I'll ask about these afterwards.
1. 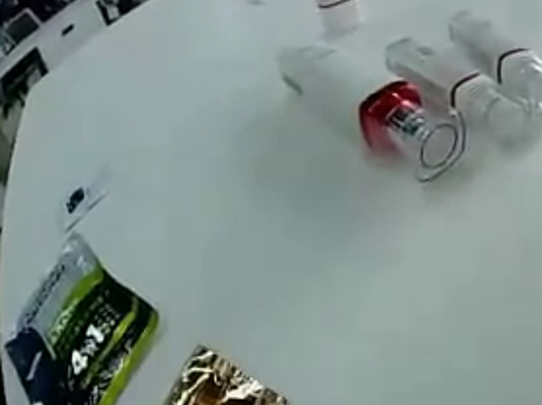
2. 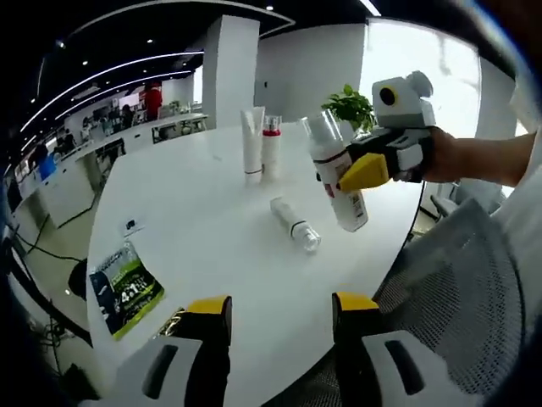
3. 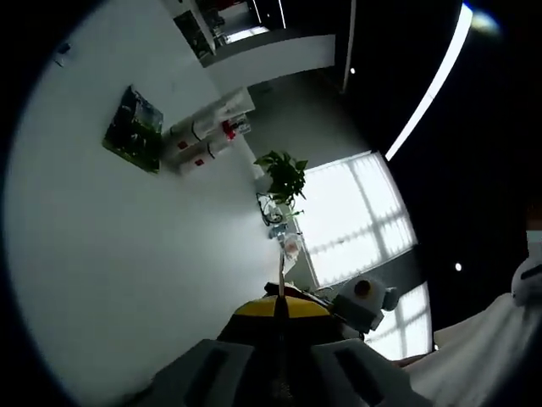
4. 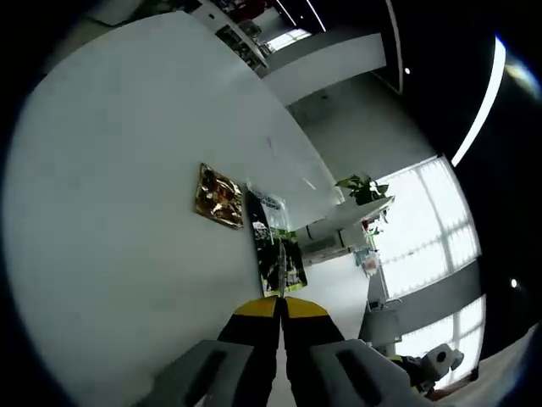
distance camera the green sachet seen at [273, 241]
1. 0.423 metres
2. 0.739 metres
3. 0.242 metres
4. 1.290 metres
3. 0.242 metres
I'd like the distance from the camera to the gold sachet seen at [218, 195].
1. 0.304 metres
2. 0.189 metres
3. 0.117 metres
2. 0.189 metres
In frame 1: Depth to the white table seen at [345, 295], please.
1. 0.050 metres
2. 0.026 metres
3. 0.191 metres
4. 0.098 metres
3. 0.191 metres
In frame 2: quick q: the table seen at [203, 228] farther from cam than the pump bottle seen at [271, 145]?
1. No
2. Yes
1. No
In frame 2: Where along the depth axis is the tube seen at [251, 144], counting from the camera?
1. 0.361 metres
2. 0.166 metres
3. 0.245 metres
1. 0.361 metres
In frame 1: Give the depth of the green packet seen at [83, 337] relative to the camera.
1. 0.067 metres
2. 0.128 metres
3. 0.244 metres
3. 0.244 metres
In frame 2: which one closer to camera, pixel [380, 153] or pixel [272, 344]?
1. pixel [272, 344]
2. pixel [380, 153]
2. pixel [380, 153]
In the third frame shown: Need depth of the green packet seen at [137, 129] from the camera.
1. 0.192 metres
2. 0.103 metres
1. 0.192 metres
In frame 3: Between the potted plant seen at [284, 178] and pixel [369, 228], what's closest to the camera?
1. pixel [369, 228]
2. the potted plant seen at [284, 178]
2. the potted plant seen at [284, 178]
